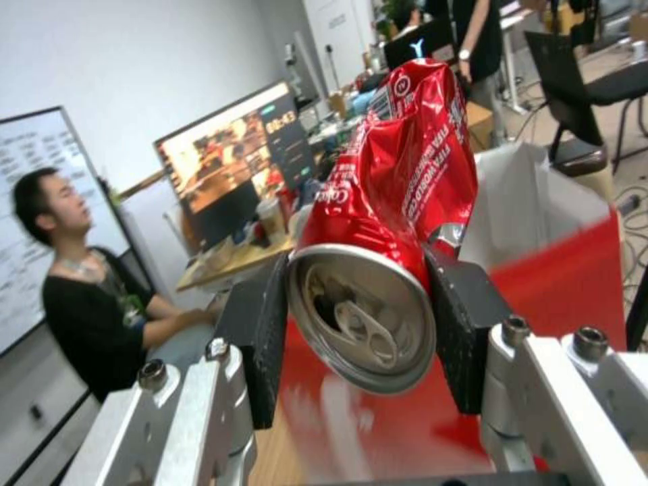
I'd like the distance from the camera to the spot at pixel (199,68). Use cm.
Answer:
376.8 cm
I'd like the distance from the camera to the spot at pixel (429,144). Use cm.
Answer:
12.8 cm
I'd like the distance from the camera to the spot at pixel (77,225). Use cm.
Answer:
133.5 cm
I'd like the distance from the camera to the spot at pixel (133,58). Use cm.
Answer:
295.3 cm
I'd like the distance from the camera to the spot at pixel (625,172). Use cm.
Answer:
216.8 cm
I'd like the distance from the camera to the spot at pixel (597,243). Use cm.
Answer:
20.5 cm
